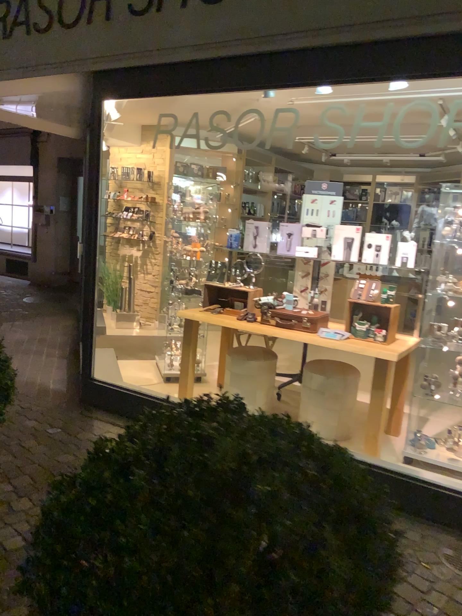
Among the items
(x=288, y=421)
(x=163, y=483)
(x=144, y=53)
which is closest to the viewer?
(x=163, y=483)

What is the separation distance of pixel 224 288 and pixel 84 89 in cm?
177

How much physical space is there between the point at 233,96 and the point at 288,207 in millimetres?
1362

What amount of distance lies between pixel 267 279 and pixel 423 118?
2.07 metres

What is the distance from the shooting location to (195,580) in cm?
89

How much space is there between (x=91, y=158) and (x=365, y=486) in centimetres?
316

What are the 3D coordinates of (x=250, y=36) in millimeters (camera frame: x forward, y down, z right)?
(2848, -1470, 112)

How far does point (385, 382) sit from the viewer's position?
361 centimetres

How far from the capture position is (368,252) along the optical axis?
3.66 m

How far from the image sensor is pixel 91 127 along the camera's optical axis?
363 centimetres

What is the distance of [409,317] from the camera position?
3.45 meters

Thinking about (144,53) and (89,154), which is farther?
(89,154)

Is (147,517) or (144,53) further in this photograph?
(144,53)

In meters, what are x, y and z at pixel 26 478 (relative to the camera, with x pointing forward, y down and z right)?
(2.71, 0.94, -1.07)

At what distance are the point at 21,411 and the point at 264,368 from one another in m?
1.78

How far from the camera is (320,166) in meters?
2.94

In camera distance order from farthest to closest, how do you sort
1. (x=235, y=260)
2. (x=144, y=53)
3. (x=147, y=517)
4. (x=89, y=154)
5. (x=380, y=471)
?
(x=235, y=260) > (x=89, y=154) > (x=144, y=53) > (x=380, y=471) > (x=147, y=517)

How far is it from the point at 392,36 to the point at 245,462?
7.50 feet

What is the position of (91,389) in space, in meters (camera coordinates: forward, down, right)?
(3.89, 0.67, -1.05)

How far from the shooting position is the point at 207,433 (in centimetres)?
115

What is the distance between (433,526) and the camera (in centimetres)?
254

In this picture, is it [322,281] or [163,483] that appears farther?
[322,281]

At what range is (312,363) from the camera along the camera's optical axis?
373 cm
